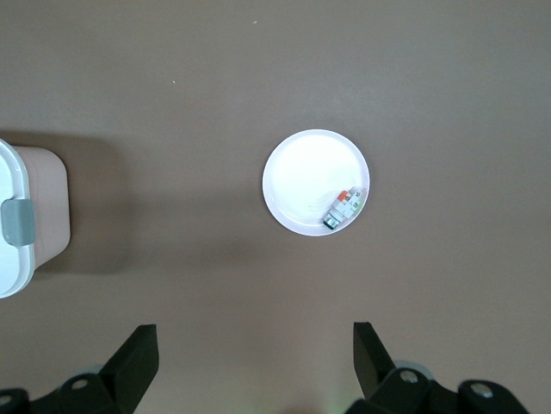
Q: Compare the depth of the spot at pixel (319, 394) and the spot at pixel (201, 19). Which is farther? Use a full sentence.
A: In terms of distance to the camera, between the spot at pixel (319, 394) and the spot at pixel (201, 19) the larger belongs to the spot at pixel (319, 394).
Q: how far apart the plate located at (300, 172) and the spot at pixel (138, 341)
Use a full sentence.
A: The vector from the plate located at (300, 172) to the spot at pixel (138, 341) has a length of 48.0 cm.
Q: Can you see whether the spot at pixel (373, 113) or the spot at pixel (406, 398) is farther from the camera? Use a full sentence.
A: From the camera's viewpoint, the farther of the spot at pixel (373, 113) and the spot at pixel (406, 398) is the spot at pixel (373, 113).
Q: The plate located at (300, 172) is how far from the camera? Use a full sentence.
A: The distance from the camera to the plate located at (300, 172) is 58.6 cm.
